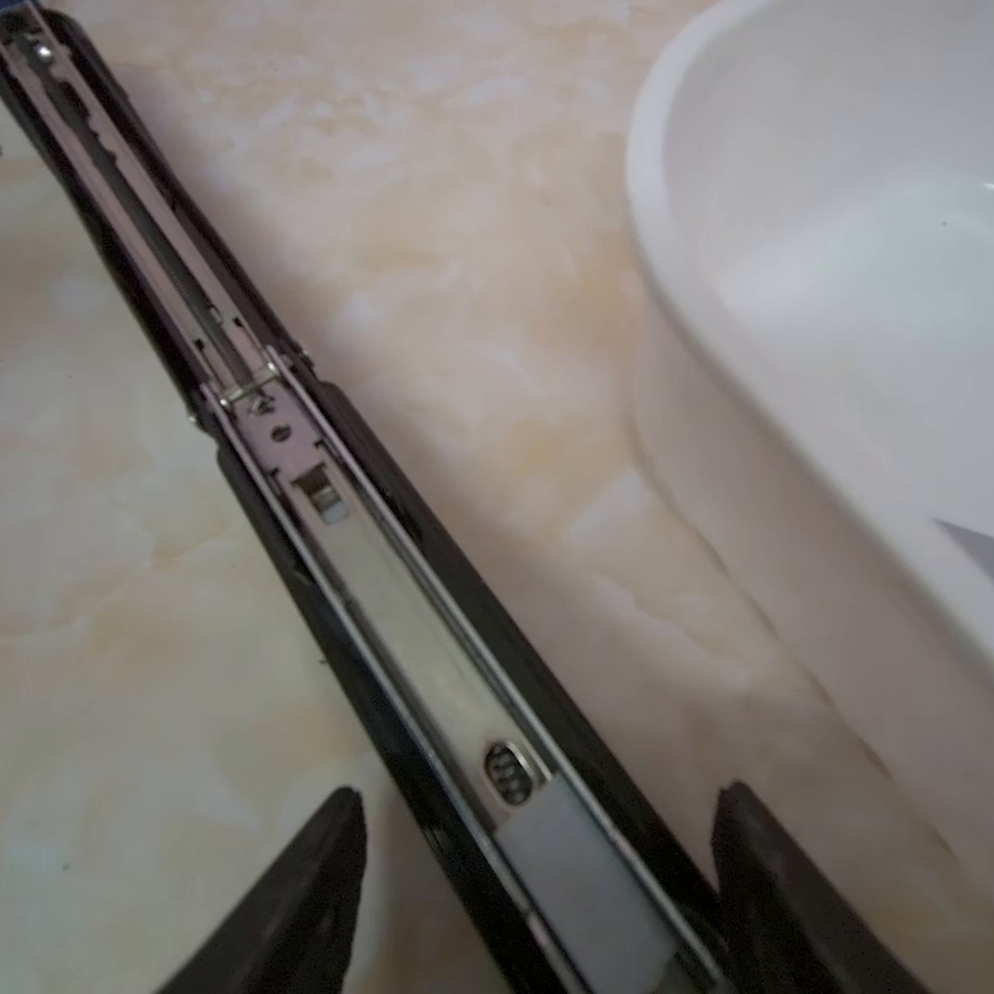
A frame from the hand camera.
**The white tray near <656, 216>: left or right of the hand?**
right

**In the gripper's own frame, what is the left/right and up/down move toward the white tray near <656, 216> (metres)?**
right: 0.02; up: 0.09

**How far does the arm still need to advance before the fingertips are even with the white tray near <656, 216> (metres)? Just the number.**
0.02

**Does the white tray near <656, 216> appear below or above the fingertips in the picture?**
above

